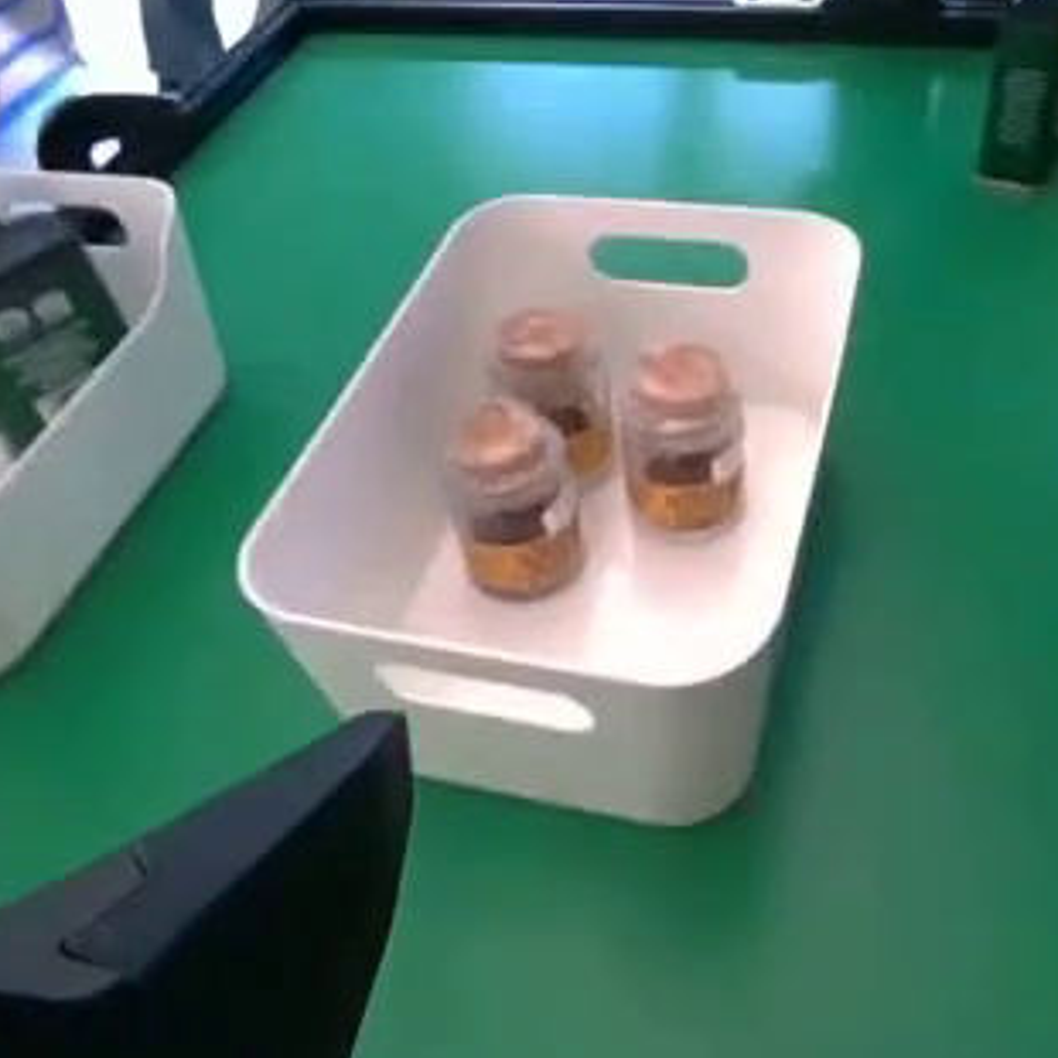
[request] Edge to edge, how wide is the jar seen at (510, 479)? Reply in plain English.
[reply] The jar seen at (510, 479) has a width of 38mm.
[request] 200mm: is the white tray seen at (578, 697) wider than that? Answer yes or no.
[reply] no
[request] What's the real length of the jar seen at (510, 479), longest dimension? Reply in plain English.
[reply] In real life, the jar seen at (510, 479) is about 66mm long.
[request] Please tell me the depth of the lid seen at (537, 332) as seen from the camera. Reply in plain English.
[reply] From the lens, the lid seen at (537, 332) is about 368mm away.
